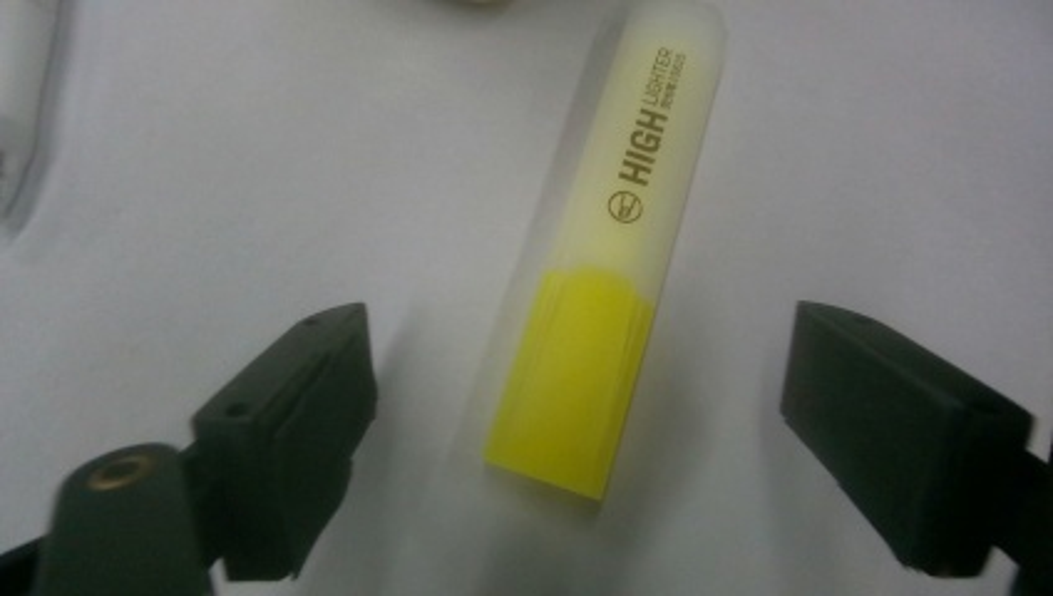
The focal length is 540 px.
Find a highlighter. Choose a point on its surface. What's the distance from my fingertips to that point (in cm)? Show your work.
Where the fingertips would meet: at (572, 334), depth: about 11.4 cm
Highlighter: at (557, 423), depth: about 10.2 cm
Ahead = object depth - fingertip depth = 10.2 - 11.4 = -1.2 cm
Right of the fingertips: about -0.4 cm
Down from the fingertips: about 1.6 cm
Total distance = sqrt(ahead^2 + right^2 + down^2) = sqrt((-1.2)^2 + (-0.4)^2 + 1.6^2) = 2.0 cm
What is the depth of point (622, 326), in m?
0.108
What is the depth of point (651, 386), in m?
0.119
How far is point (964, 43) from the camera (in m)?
0.156
